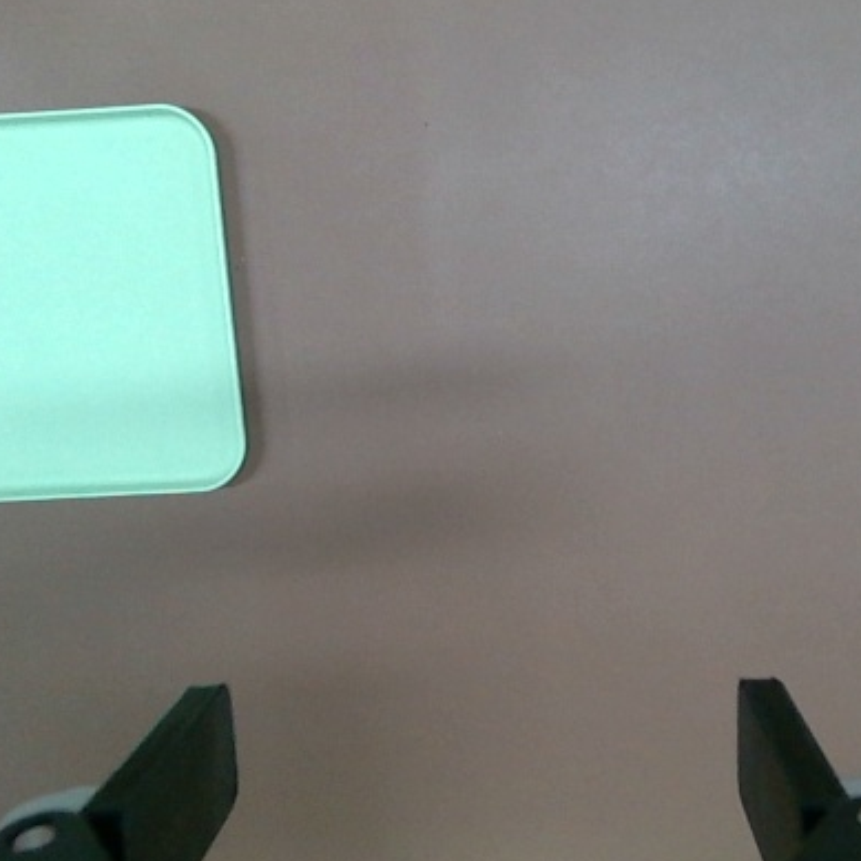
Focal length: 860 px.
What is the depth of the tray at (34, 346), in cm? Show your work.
Physical size ~ 26.6 cm
Edge pixels: (19, 117), (39, 497)
Size in the image = sqrt((39 - 19)**2 + (497 - 117)**2) = 381 px
Distance from the camera = focal length * physical size / size in the image = 860 * 26.6 / 381 = 60.0 cm
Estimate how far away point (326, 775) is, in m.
0.65
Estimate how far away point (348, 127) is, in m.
0.58
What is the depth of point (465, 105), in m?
0.57
